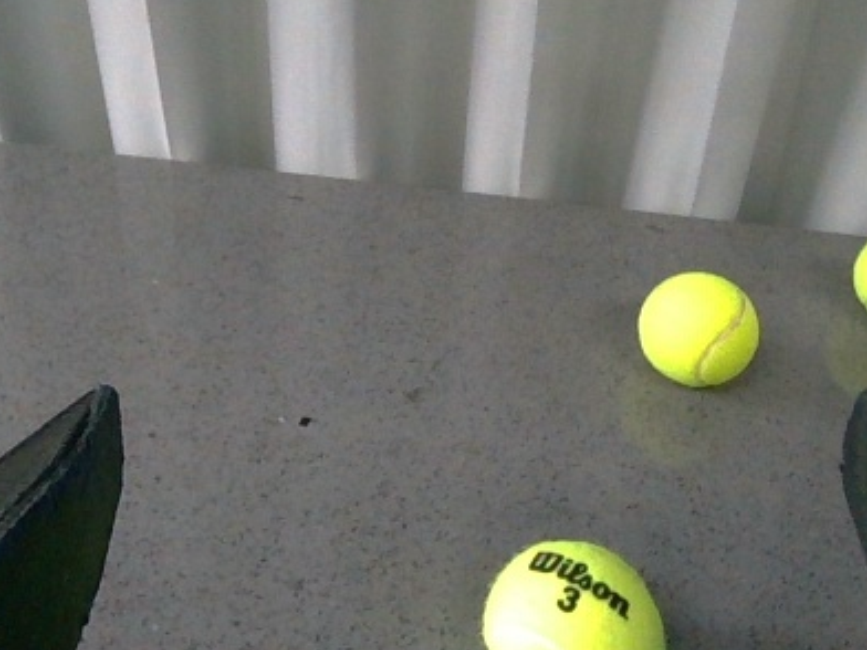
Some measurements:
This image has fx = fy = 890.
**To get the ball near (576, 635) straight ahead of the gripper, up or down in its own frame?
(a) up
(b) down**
(b)

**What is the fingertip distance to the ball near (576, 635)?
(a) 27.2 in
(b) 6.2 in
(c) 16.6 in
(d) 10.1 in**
(d)

